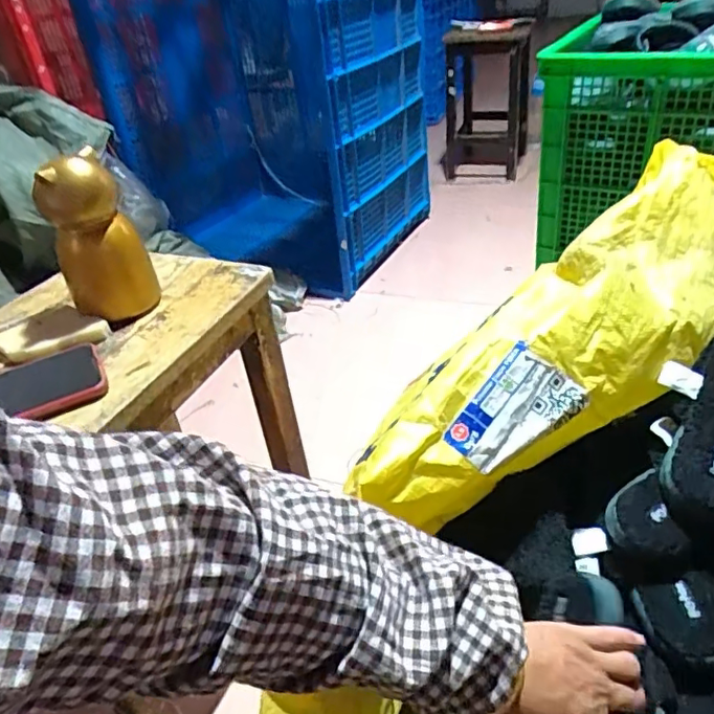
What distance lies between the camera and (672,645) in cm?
55.0

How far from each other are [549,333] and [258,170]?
1773 millimetres

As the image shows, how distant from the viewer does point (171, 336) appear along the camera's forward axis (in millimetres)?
572

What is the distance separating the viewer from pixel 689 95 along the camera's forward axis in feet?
3.040

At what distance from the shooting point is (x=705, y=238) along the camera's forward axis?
26.23 inches

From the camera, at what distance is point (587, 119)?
1.050 metres

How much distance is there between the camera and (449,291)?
1523 millimetres

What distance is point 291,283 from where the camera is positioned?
4.998 feet

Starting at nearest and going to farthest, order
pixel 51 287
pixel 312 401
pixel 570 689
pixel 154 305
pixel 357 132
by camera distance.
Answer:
pixel 570 689 < pixel 154 305 < pixel 51 287 < pixel 312 401 < pixel 357 132

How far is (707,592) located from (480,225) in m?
1.387

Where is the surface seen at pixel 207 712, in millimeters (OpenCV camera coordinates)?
(-175, 417, 722)

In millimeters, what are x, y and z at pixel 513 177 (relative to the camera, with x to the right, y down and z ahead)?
(533, -612, 1995)

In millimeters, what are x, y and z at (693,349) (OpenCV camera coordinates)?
(360, -9, 632)

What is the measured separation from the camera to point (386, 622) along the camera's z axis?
0.332 metres

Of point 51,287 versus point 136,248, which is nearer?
point 136,248

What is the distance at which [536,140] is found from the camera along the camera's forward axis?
2388 mm

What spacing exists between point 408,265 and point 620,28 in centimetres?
74.7

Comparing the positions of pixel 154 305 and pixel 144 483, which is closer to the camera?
pixel 144 483

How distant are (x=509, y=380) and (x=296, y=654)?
0.345 meters

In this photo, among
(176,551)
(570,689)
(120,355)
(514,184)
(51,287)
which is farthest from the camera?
(514,184)

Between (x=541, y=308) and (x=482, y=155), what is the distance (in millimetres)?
1621

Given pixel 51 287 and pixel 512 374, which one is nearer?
pixel 512 374

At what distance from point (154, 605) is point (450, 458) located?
14.39 inches
